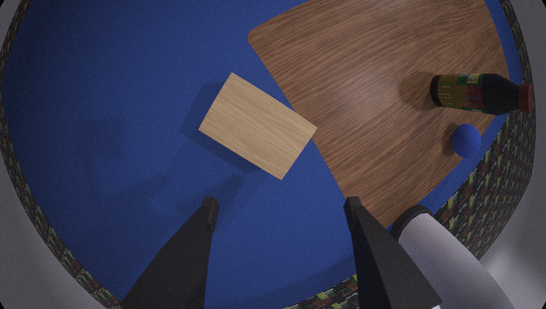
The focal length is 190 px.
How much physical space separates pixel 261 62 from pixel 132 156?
21.0 cm

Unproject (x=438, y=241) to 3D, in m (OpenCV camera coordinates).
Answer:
(0.228, 0.119, 0.178)

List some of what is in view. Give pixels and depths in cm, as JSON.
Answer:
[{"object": "block", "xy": [257, 127], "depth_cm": 16.6}, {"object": "ball", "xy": [466, 140], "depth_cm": 18.6}, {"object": "bottle", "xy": [473, 96], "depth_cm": 13.1}]

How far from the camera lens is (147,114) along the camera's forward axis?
20.4 centimetres

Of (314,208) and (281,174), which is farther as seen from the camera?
(314,208)

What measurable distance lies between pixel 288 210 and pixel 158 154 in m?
0.185

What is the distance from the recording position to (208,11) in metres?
0.174

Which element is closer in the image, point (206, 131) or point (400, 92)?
point (206, 131)

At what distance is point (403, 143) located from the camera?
22.7 cm

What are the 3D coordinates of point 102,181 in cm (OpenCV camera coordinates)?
(-27.8, 4.4, 22.4)

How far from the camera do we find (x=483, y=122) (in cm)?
22.4

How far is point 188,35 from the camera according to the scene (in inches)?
7.13

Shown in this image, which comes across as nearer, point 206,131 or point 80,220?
point 206,131

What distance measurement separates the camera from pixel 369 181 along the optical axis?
0.239 meters

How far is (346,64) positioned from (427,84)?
0.139m

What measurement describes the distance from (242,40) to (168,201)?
0.745 ft

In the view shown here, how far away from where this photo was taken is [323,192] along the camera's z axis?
0.240 metres

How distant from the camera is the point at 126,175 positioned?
0.223m
